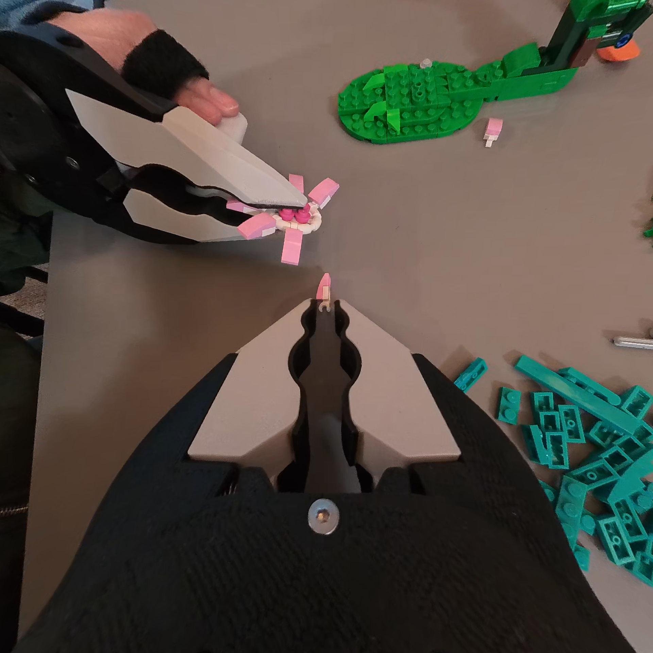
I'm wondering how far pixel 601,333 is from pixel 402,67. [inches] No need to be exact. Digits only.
8
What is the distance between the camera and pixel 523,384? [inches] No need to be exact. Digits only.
5
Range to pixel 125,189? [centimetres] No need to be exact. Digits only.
15
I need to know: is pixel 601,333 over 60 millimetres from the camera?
yes
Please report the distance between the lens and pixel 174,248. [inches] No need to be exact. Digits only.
7
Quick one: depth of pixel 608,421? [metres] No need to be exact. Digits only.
0.12
